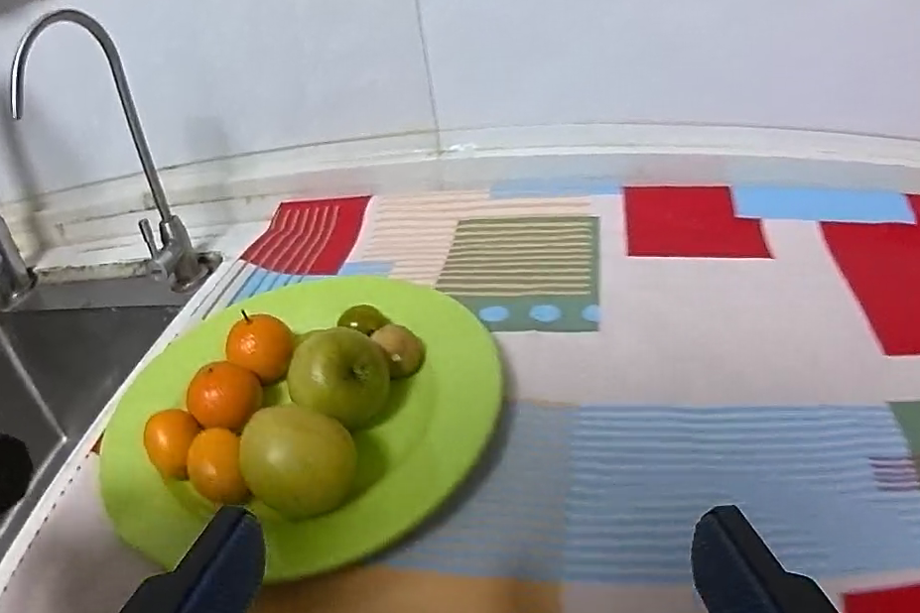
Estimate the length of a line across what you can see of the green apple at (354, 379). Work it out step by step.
True size ≈ 5.0 cm
Edges: (294, 352), (388, 395)
Size in the image = √((388 − 294)² + (395 − 352)²) = 103 px
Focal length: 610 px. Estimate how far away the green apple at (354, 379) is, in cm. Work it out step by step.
Depth = focal length × true size / size in the image = 610 × 5.0 / 103 = 29.6 cm
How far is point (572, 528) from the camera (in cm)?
24.3
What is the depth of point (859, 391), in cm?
27.9
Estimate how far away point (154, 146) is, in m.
0.524
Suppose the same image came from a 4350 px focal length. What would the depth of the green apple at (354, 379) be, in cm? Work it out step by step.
Depth = focal length × true size / size in the image = 4350 × 5.0 / 103 = 211.2 cm
